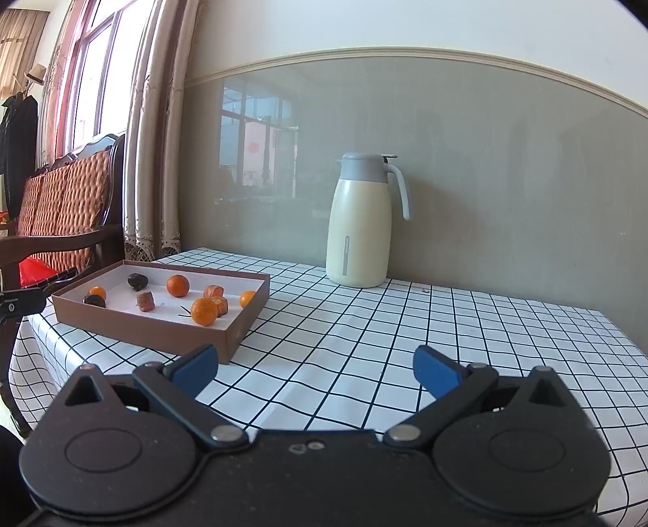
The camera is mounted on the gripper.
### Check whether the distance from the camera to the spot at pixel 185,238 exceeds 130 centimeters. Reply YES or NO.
NO

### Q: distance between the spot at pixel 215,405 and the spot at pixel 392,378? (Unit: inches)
7.9 inches

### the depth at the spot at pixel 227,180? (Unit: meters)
0.832 meters

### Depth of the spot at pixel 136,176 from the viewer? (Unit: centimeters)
76.5 centimeters

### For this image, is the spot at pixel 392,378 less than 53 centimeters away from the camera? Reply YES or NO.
YES

